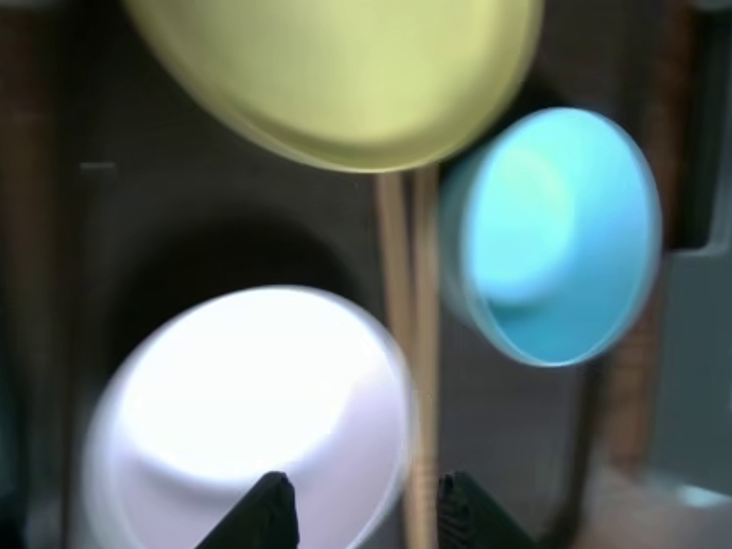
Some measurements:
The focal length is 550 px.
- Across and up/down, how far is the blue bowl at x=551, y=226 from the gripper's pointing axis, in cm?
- Right: 10.6 cm, down: 2.2 cm
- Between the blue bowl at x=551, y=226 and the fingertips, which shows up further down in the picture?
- The fingertips
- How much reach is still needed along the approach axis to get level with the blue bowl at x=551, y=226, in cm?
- 22.3 cm
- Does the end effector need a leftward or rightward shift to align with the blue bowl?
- Right
